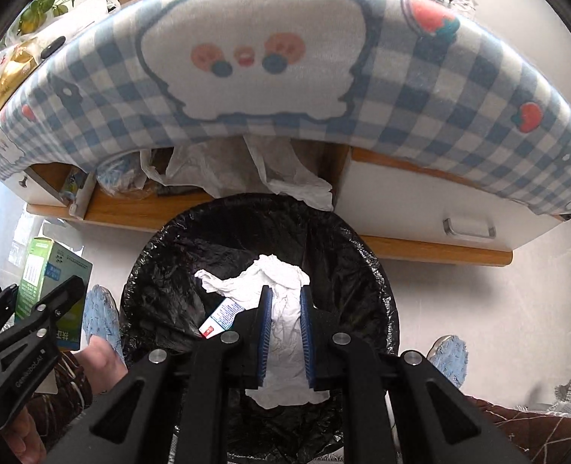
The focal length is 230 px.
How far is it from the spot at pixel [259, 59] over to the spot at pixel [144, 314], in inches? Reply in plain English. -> Best guess: 10.1 inches.
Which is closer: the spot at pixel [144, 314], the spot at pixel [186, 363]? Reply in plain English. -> the spot at pixel [186, 363]
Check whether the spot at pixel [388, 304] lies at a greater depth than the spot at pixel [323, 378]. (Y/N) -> Y
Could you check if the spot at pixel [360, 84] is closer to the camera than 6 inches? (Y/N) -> Y
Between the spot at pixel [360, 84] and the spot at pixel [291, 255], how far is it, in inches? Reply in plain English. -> Just about 9.6 inches.
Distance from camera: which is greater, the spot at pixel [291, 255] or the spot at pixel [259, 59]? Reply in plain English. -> My answer is the spot at pixel [291, 255].
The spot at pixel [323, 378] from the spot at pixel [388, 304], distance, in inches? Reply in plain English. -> approx 6.4 inches
